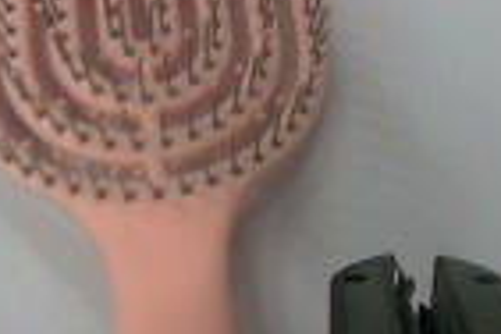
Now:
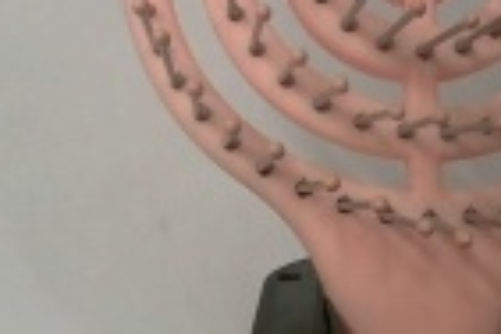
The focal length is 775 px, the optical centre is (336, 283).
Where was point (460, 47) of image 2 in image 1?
moved
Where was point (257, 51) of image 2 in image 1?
moved
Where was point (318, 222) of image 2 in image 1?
moved
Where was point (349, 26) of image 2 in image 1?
moved
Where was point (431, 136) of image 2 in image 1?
moved
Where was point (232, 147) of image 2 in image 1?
moved
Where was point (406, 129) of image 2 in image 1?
moved
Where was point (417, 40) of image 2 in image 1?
moved
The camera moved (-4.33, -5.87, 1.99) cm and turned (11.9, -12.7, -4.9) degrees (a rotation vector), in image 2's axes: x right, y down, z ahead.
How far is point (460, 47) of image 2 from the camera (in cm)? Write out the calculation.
Same point in image 1: it moved, so can't triangulate
Estimated depth ≈ 7.8 cm
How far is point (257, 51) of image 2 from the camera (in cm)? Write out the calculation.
Same point in image 1: it moved, so can't triangulate
Estimated depth ≈ 7.7 cm
